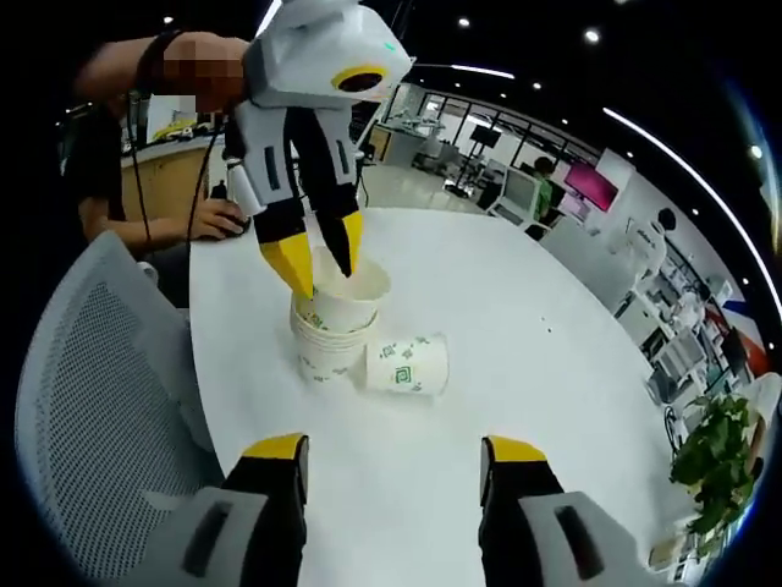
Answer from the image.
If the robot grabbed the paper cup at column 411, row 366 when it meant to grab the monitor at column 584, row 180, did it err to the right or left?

left

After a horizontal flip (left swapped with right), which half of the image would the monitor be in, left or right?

left

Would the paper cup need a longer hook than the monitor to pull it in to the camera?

no

